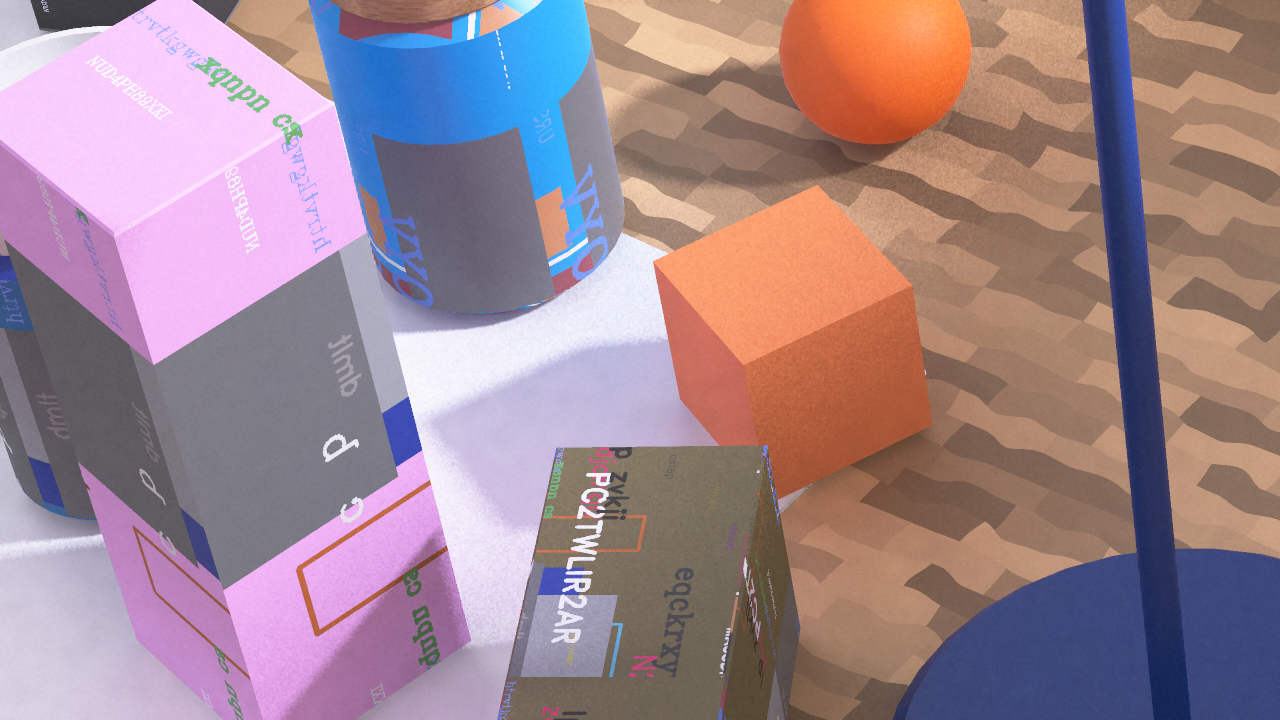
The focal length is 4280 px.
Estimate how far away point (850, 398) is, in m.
1.23
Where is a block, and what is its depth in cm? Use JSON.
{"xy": [795, 339], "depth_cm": 120.6}
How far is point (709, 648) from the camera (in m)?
1.10
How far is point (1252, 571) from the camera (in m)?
1.17
